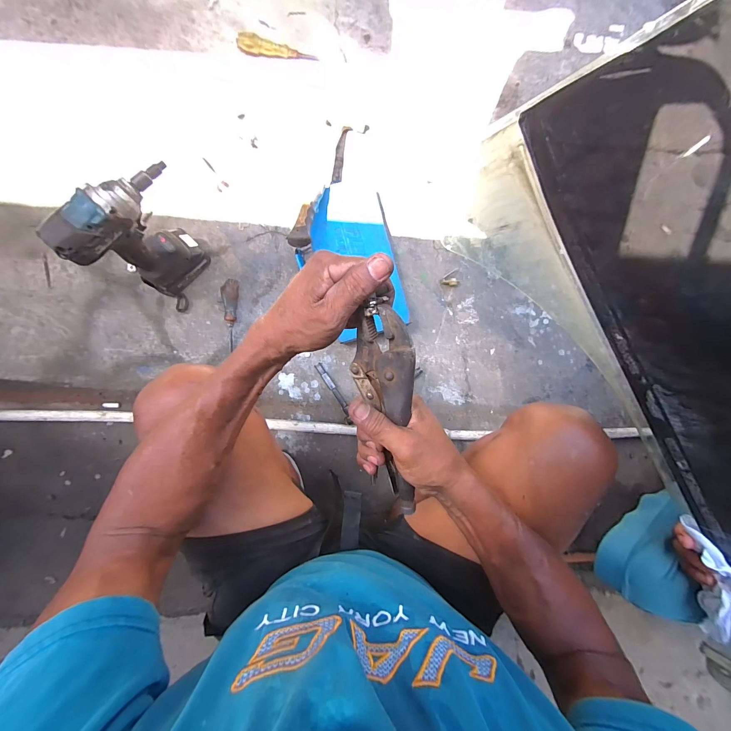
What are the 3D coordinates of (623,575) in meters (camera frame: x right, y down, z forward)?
(0.391, 0.318, 0.470)

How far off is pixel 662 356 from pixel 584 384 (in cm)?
38.6

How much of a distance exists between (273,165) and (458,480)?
0.688 m

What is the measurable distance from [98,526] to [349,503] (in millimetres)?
262

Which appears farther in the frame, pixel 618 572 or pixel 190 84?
pixel 190 84

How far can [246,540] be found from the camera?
0.380 m

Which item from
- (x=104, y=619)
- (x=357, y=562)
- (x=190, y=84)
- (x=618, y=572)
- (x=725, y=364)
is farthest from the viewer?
(x=725, y=364)

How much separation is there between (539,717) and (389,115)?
88.0 centimetres

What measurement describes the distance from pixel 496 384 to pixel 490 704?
0.556 m

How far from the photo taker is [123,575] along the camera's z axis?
23.4cm

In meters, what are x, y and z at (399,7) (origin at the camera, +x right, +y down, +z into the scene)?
(0.072, -0.754, 0.652)

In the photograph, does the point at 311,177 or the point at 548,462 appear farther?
the point at 311,177

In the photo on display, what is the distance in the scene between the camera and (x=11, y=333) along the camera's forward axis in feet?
1.966

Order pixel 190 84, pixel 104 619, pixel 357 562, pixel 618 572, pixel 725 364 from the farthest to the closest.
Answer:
pixel 725 364 > pixel 190 84 > pixel 618 572 > pixel 357 562 > pixel 104 619

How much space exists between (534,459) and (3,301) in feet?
3.090

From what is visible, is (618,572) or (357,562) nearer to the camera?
(357,562)

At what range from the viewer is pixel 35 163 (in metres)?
0.685

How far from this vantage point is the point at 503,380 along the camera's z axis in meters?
0.684

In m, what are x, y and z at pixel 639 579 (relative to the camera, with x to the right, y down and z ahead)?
(0.409, 0.319, 0.462)

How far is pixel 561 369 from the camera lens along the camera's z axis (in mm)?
691

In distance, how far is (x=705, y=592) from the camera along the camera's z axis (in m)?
0.406

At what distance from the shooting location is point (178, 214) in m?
0.629

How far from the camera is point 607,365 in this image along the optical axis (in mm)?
394
